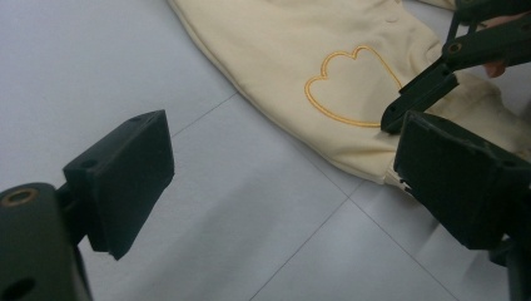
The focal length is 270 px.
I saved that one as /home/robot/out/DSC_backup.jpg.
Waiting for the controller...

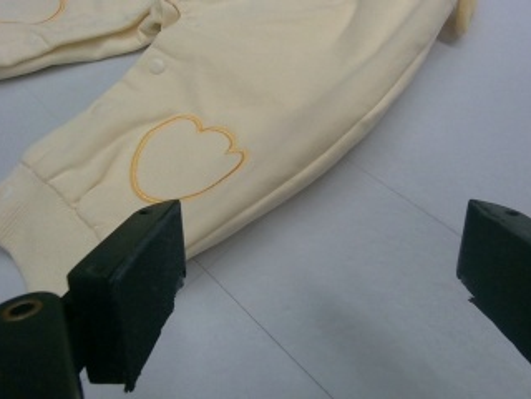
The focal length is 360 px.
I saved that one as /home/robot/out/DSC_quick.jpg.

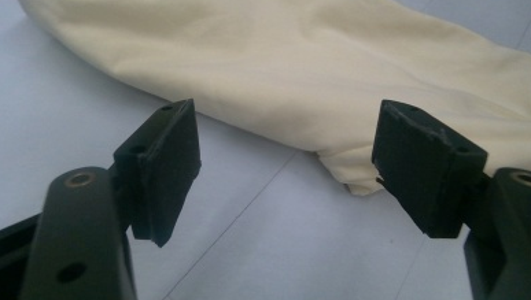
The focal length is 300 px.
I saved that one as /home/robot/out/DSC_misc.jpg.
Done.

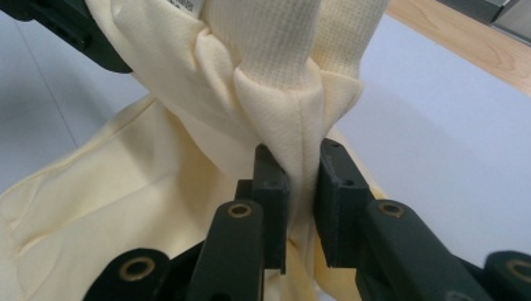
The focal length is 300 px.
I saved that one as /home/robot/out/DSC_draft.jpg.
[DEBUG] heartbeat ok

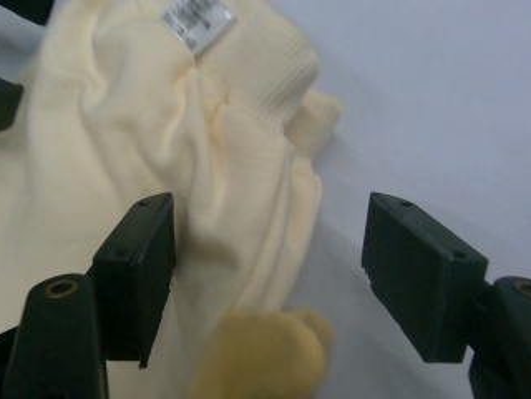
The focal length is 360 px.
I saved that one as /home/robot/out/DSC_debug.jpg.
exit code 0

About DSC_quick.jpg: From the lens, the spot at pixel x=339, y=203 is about 0.180 m away.
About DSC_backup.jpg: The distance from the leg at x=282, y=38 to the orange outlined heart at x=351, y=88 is 0.059 m.
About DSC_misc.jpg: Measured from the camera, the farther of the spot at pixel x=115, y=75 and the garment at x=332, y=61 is the garment at x=332, y=61.
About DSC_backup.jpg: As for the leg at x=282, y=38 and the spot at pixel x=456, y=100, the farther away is the leg at x=282, y=38.
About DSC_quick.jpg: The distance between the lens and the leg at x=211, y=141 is 0.197 m.
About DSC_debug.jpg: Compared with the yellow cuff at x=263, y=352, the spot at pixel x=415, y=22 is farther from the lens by 0.079 m.
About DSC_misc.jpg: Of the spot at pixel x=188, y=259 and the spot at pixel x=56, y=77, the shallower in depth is the spot at pixel x=188, y=259.
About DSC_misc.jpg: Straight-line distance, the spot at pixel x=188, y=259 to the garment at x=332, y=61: 0.158 m.
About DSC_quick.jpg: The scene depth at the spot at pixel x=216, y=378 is 0.143 m.
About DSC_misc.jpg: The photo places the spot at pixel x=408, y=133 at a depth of 0.094 m.
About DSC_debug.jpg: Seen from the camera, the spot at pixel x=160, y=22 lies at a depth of 0.113 m.
